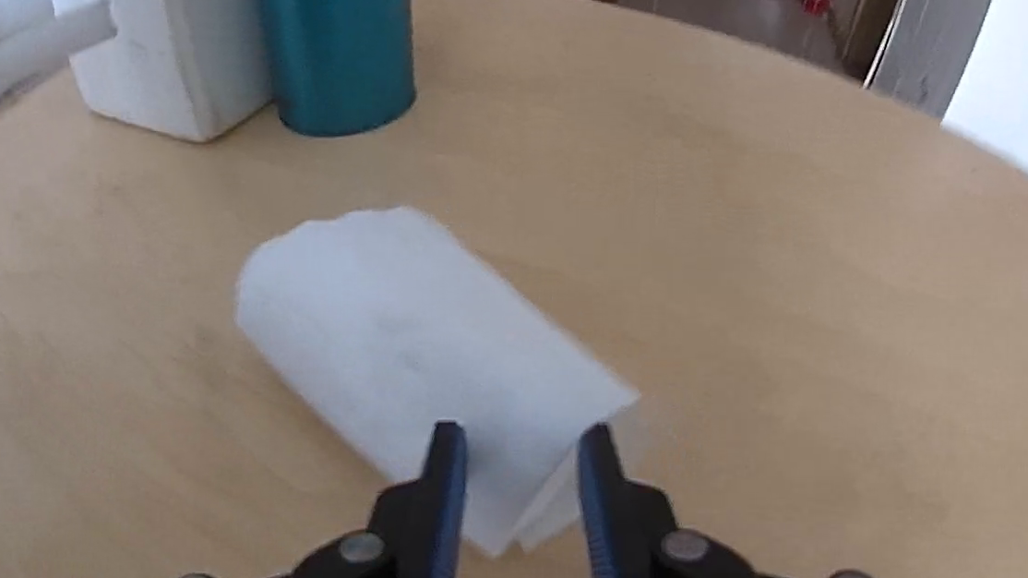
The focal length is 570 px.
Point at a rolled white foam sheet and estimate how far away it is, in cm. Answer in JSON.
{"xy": [419, 341], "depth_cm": 14.2}
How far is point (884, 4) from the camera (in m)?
2.072
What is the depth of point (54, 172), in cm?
27.1
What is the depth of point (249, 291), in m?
0.154
